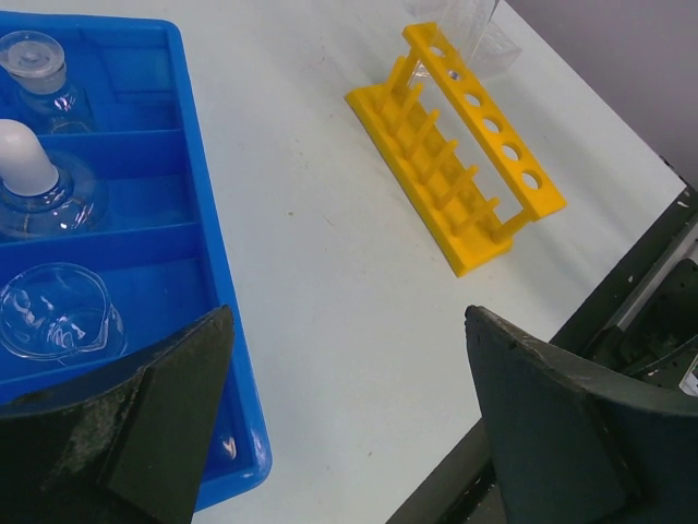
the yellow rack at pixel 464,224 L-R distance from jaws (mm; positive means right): 110
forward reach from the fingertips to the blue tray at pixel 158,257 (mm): 127
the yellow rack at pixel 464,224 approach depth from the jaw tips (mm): 210
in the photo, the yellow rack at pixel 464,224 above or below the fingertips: above
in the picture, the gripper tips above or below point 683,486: above
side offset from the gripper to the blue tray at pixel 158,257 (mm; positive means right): -144
